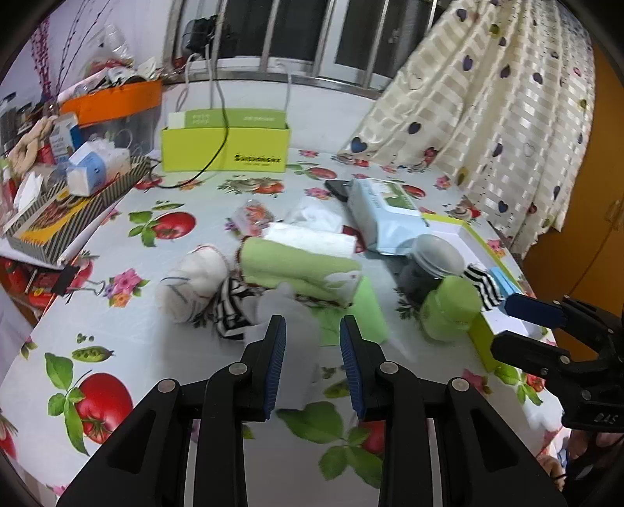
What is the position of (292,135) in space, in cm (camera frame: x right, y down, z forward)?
(-5.0, -35.1, 59.9)

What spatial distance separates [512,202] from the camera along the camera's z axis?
663 millimetres

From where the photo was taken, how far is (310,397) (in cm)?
16.9

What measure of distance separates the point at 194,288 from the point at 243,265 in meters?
0.05

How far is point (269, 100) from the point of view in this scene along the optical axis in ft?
1.72

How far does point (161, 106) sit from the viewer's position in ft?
1.56

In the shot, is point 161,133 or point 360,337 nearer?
point 360,337

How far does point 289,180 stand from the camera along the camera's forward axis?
0.46m

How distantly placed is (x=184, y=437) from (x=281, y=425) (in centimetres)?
11.6

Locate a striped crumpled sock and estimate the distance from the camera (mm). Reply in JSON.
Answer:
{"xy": [230, 307], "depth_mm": 185}

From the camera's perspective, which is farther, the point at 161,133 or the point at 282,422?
the point at 161,133

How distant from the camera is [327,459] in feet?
0.43

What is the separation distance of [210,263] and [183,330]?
6.8 centimetres

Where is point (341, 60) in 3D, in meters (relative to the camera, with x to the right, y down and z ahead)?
(0.091, -0.589, 0.512)

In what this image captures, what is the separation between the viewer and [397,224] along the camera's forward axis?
289 mm

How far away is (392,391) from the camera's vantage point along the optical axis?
6.7 centimetres

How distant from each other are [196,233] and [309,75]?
1.733 ft

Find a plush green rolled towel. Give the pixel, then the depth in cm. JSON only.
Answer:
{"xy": [296, 268], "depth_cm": 20.8}

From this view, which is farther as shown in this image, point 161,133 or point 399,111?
point 399,111
